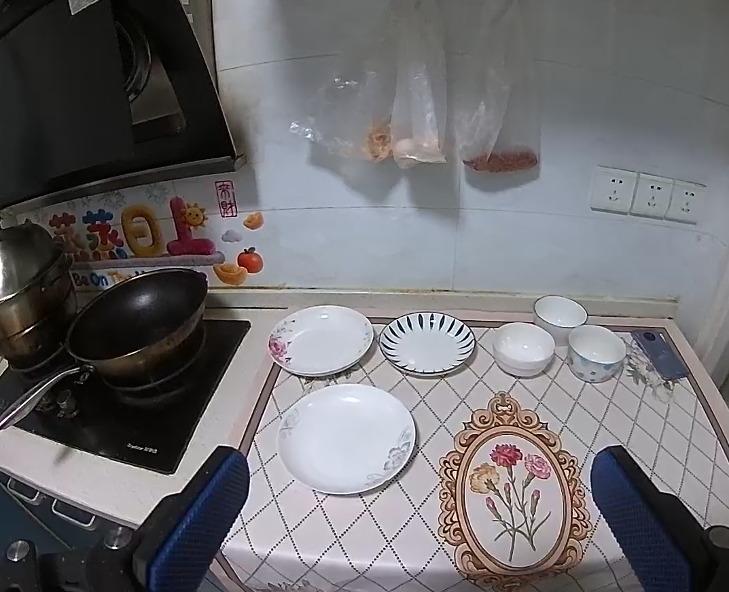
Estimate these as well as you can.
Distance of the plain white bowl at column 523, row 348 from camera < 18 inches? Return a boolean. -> False
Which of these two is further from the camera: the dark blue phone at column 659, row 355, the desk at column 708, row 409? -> I'd go with the dark blue phone.
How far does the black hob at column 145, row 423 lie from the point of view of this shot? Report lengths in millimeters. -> That's 662 millimeters.
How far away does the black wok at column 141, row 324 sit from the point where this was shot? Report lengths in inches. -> It's 31.9 inches away.
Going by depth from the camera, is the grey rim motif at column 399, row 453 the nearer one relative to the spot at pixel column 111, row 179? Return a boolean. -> True
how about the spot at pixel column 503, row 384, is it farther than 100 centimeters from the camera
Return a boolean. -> False
